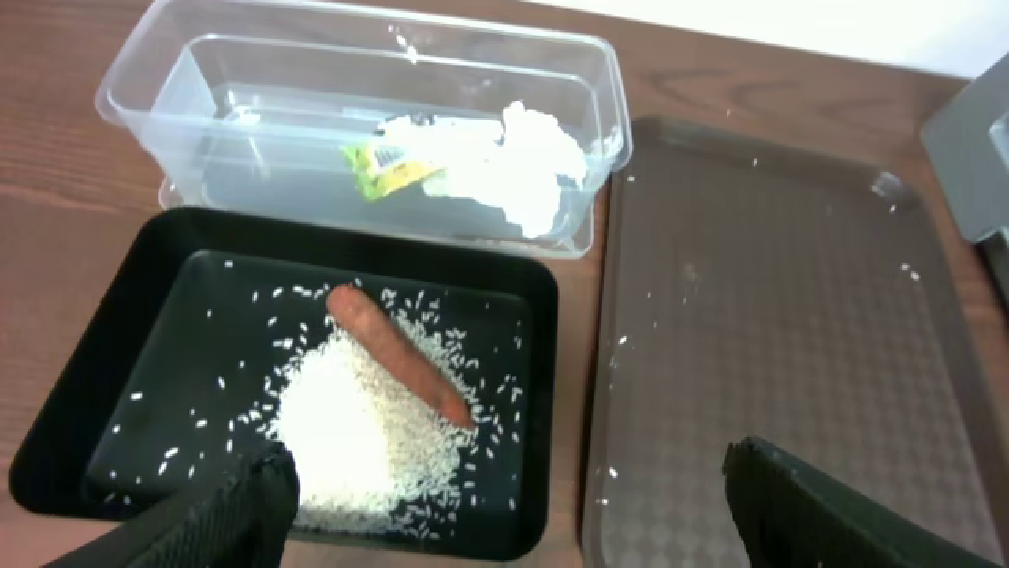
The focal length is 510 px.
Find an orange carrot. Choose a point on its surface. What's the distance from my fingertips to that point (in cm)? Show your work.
Where the fingertips would meet: pixel (502, 466), depth ≈ 9.5 cm
Orange carrot: pixel (396, 349), depth ≈ 32.1 cm
Forward = object depth - fingertip depth = 32.1 - 9.5 = 22.6 cm
Right of the fingertips ≈ -6.9 cm
Down from the fingertips ≈ 0.7 cm
Straight-line distance = √(forward² + right² + down²) = √(22.6² + (-6.9)² + 0.7²) = 23.6 cm
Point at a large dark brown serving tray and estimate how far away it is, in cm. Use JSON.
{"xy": [757, 316], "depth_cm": 40.0}
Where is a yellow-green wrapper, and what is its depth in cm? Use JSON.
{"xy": [376, 163], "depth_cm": 32.4}
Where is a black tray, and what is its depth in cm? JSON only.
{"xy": [189, 261], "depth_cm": 35.4}
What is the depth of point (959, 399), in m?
0.387
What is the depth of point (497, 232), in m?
0.395
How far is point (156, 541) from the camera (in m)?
0.062
